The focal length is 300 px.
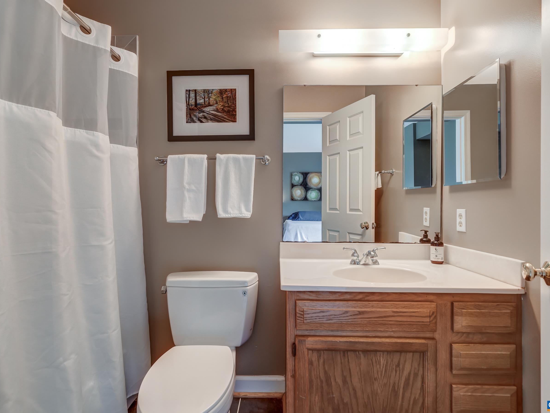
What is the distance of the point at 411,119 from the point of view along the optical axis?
1.61 meters

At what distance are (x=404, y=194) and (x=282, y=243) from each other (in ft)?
2.20

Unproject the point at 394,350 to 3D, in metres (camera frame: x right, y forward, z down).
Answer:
(0.42, 1.09, 0.51)

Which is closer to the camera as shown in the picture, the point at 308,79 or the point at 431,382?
the point at 431,382

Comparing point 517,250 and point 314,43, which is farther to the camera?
point 314,43

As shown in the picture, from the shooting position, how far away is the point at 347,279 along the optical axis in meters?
1.37

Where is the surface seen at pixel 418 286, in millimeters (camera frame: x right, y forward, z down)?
(505, 1100, 284)

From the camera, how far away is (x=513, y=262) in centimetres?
113

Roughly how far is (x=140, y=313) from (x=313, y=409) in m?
0.93

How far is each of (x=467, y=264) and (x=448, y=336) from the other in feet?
1.39

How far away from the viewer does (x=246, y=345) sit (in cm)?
165

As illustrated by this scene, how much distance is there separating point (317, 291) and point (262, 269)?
1.86ft

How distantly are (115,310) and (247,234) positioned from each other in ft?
2.30

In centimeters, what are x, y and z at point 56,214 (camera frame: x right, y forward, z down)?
(-72, 97, 3)

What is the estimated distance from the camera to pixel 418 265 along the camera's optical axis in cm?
150

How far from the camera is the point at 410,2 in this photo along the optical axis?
1611 mm

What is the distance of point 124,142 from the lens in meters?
1.45

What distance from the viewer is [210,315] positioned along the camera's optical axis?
1.44 meters

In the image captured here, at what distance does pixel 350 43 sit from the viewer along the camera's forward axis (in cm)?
150

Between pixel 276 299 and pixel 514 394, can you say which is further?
pixel 276 299

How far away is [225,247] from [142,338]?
0.61 m
